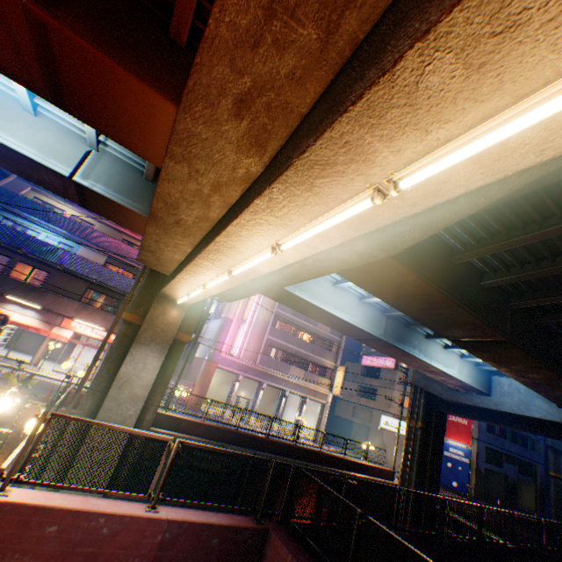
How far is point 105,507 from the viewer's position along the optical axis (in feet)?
17.0

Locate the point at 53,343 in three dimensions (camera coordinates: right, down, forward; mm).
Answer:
(-16814, 4633, 20734)

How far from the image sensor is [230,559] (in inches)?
235

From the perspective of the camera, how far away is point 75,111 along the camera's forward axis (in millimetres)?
5809

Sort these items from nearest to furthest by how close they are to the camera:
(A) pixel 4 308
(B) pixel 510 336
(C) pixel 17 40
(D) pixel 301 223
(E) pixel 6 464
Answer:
(D) pixel 301 223, (C) pixel 17 40, (E) pixel 6 464, (B) pixel 510 336, (A) pixel 4 308

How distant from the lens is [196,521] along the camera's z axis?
576cm

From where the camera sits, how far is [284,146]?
13.1ft

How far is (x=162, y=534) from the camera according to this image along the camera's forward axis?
5.44 metres

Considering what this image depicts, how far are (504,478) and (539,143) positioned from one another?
44.7 m

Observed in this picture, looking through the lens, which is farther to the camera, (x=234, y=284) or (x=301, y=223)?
(x=234, y=284)

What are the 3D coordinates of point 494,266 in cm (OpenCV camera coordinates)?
(674, -46, 886)

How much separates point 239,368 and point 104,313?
13119mm

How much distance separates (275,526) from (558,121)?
8.52m

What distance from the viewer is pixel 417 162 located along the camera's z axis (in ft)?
8.92

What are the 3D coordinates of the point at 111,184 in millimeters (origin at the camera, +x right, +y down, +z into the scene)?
(-5517, -3139, 9172)

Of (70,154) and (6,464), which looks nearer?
(6,464)

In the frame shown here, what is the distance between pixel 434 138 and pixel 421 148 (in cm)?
14

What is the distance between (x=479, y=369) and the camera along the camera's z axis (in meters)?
18.2

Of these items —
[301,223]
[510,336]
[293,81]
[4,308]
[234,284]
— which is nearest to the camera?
[293,81]

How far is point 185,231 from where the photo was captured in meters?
7.48

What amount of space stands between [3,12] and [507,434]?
49.7 m

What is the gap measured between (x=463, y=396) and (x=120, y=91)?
24.1 metres

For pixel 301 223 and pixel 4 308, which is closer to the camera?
pixel 301 223
